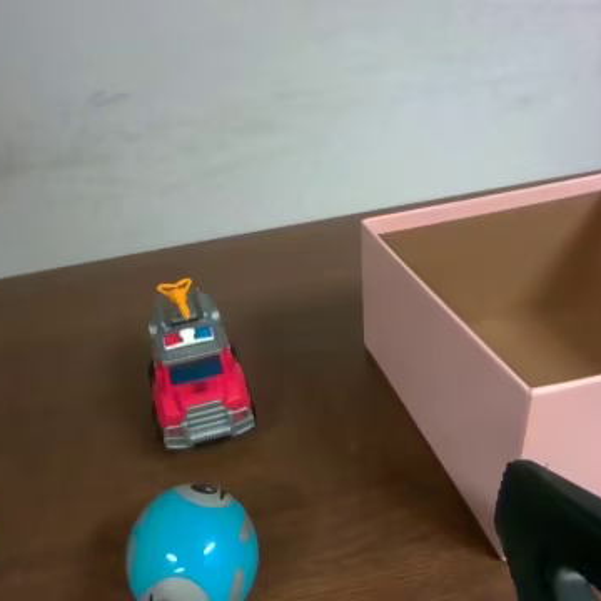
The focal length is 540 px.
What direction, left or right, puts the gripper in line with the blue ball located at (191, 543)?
left
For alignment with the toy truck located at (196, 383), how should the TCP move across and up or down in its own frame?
3.0cm to the left, 12.0cm down
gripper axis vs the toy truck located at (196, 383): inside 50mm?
nope
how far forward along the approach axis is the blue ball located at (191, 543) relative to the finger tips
approximately 8.8cm
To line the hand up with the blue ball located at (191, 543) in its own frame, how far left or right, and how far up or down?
2.2cm to the left, 11.8cm down
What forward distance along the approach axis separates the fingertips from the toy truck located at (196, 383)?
approximately 20.9cm
